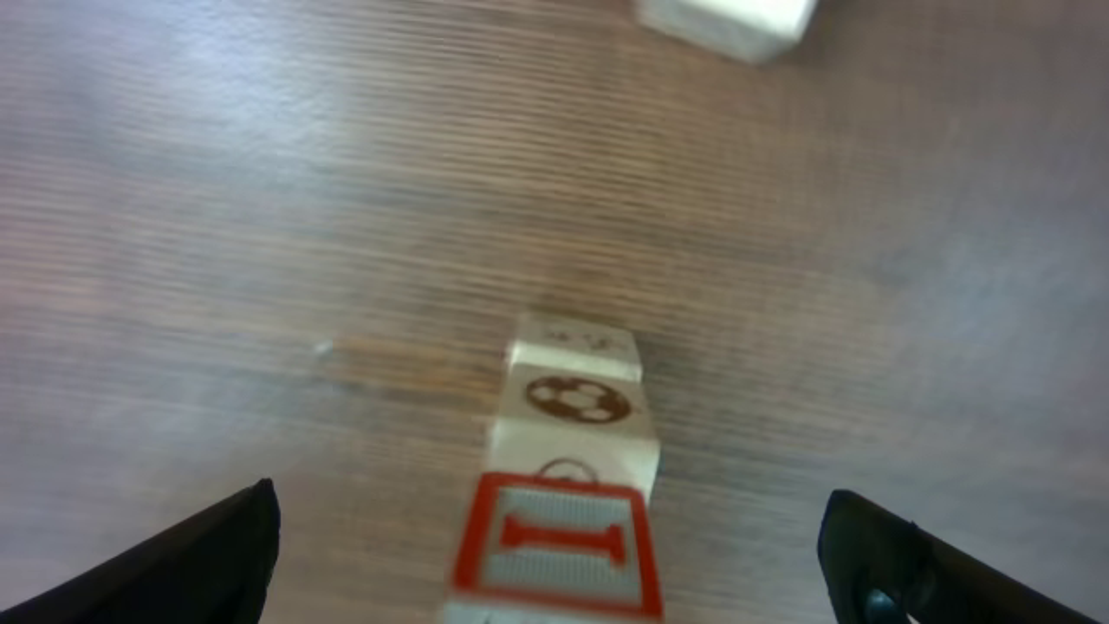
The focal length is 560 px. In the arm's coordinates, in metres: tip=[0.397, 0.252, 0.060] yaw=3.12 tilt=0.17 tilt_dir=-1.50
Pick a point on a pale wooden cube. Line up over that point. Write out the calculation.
Pale wooden cube: pixel (749, 28)
Spot straight below the gripper: (548, 516)
Gap right in the image ≈ 0.039 m
Gap up in the image ≈ 0.085 m
Image right, in the arm's axes = (cos(yaw), sin(yaw)) = (cos(3.12), sin(3.12)) = (-1.000, 0.022)
Image up, in the arm's axes = (-sin(yaw), cos(yaw)) = (-0.022, -1.000)
Move = gap right * image right + gap up * image up = 0.039 * (-1.000, 0.022) + 0.085 * (-0.022, -1.000) = (-0.041, -0.084) m
New position = tip + move = (0.397, 0.252) + (-0.041, -0.084) = (0.356, 0.168) m
Length of the move = sqrt((-0.041)^2 + (-0.084)^2) = 0.093 m
Lined up before the move (within 0.02 m)? 0.093 >= 0.02, so no
